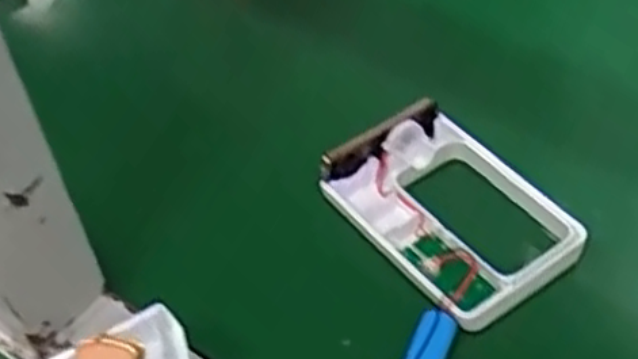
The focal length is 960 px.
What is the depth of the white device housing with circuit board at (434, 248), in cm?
39.7
